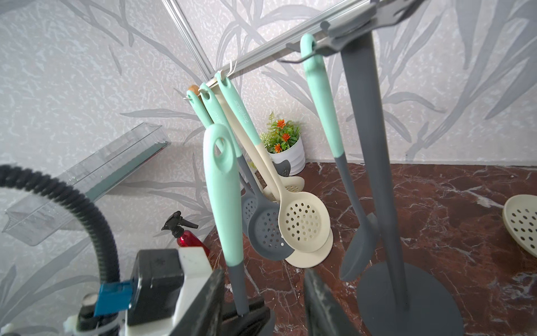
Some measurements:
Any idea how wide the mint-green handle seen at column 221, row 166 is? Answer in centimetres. About 1.9 centimetres.
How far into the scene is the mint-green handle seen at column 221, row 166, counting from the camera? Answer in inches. About 4.2 inches.
